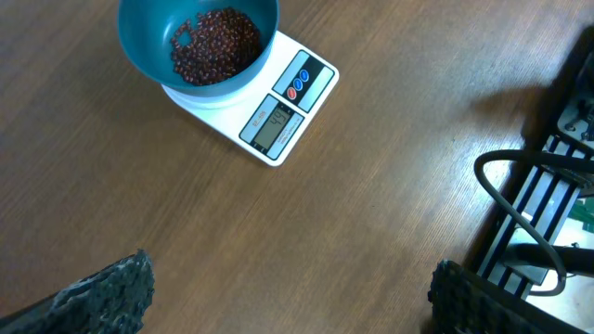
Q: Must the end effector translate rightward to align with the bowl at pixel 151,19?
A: nope
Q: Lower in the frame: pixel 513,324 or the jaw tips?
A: pixel 513,324
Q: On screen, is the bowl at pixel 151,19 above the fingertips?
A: yep
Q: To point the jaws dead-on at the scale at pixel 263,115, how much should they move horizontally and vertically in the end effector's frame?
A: left by 43 mm, down by 35 mm
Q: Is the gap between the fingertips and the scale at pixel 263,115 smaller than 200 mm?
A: nope
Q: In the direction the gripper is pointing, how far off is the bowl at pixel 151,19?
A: approx. 319 mm
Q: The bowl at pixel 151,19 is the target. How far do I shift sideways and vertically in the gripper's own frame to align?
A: left by 171 mm, up by 75 mm
